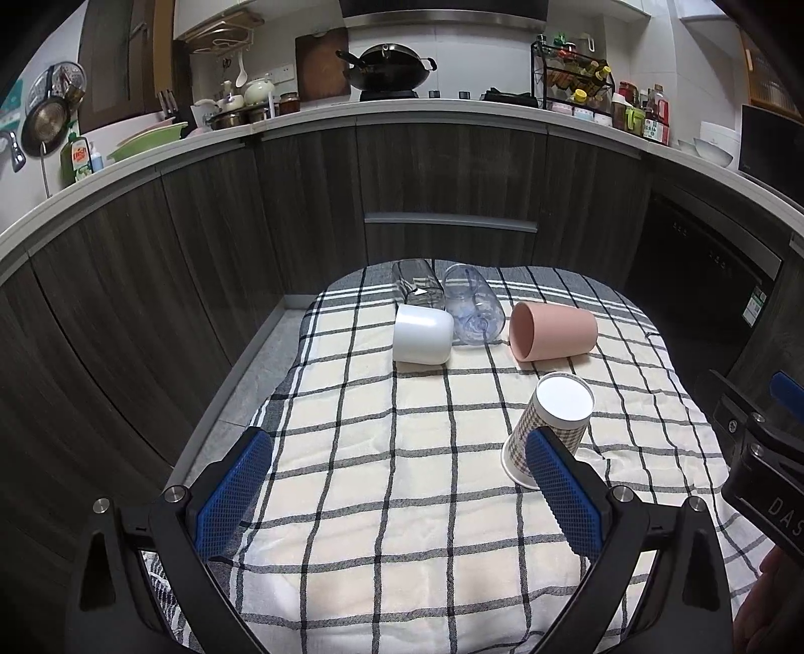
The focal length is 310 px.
Prompt: Laying a cloth over one half of the frame, right or left, which half leaves the paper cup at pixel (562,400) covered?
Response: right

Prompt: Suppose the paper cup at pixel (562,400) gets towed away from the white cup at pixel (422,330). Which side of the paper cup at pixel (562,400) is at the back, left or right?
Response: left

Prompt: In a camera coordinate system whose z axis points into the scene, would the white cup at pixel (422,330) sit at a higher z than the paper cup at pixel (562,400)?
Response: yes

